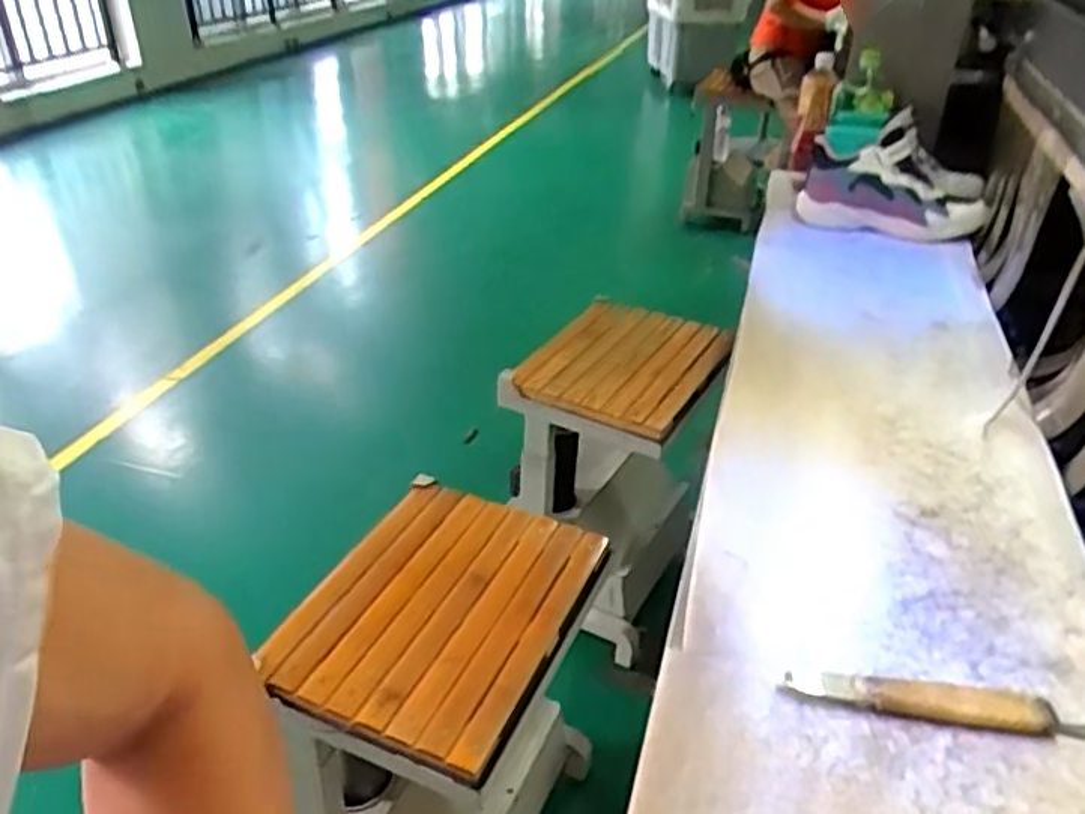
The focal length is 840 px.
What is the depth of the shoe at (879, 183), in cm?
126.7
